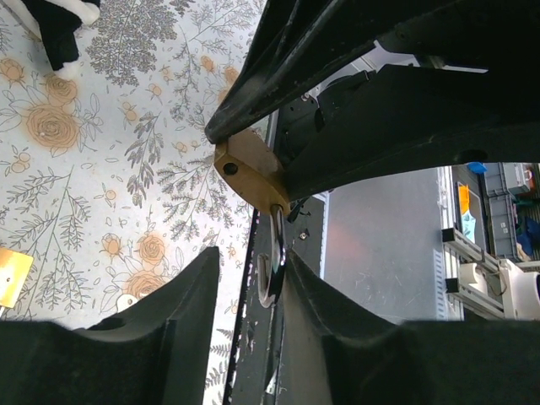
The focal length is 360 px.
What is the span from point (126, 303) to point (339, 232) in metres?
0.34

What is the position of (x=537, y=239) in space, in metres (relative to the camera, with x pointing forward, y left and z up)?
(3.355, -2.424, -0.333)

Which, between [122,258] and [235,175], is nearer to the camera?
[235,175]

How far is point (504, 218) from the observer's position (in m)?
3.38

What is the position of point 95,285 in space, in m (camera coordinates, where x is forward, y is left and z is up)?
(0.307, 0.151, -0.072)

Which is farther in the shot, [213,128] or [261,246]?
[261,246]

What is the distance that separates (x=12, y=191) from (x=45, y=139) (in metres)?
0.05

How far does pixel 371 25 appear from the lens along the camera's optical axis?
0.09m

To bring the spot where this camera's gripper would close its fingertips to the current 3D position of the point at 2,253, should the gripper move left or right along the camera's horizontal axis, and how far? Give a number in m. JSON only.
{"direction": "left", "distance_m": 0.186}

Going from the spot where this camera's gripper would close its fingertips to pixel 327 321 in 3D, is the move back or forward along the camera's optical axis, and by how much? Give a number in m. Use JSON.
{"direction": "back", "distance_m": 0.074}

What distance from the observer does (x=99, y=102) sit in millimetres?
348

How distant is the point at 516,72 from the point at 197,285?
4.50 inches

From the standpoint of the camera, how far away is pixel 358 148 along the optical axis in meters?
0.14

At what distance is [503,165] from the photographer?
11.618 ft

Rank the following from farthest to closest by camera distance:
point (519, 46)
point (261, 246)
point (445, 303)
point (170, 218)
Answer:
1. point (445, 303)
2. point (261, 246)
3. point (170, 218)
4. point (519, 46)

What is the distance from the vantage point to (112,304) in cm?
31.2

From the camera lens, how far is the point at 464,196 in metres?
2.92

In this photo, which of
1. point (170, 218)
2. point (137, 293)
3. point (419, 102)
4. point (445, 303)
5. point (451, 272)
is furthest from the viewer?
point (451, 272)

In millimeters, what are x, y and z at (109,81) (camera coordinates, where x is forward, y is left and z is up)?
(360, 163, 122)

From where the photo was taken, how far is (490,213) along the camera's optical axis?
11.366 ft

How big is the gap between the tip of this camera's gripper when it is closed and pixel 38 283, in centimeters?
22.2

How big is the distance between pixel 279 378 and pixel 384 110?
36.1 centimetres

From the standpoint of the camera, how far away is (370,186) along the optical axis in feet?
2.13

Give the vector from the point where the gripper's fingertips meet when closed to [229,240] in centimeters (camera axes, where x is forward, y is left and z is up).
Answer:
(26.7, 3.9, -2.4)

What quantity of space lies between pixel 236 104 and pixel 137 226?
24.9cm

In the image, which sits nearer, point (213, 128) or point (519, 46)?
point (519, 46)

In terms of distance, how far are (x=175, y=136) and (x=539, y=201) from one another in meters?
3.96
